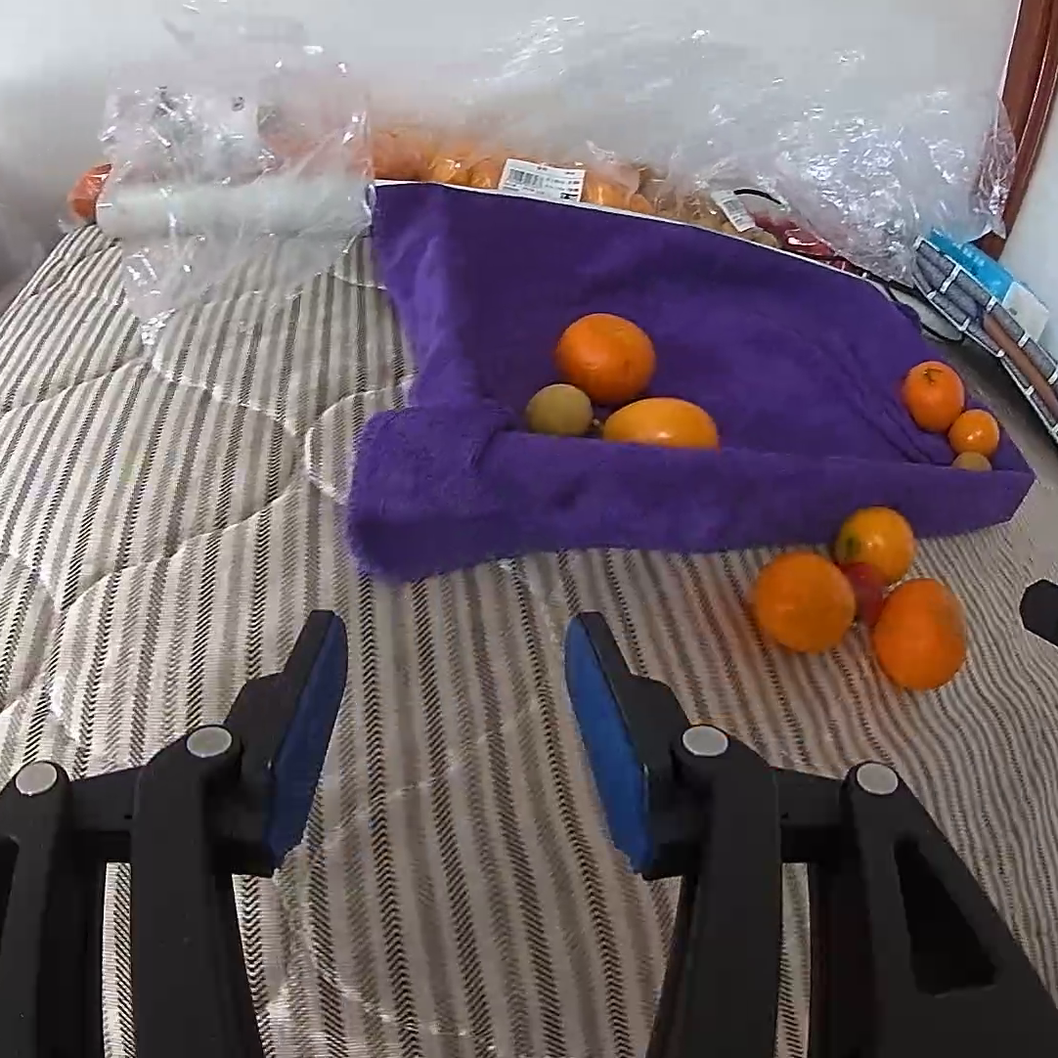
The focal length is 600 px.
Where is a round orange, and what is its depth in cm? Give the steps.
Position in the image: (603, 354)
Opposite edges: (567, 328), (645, 385)
Apparent size = √((645 - 567)² + (385 - 328)²) = 97 px
Real size ≈ 3.9 cm
Depth = focal length × real size / apparent size = 600 × 3.9 / 97 = 24.1 cm
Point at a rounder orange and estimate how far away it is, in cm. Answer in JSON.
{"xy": [805, 600], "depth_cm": 16.2}
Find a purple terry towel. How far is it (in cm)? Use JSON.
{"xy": [794, 354], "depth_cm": 30.3}
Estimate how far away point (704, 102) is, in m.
0.39
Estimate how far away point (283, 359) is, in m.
0.24
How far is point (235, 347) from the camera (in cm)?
24.7
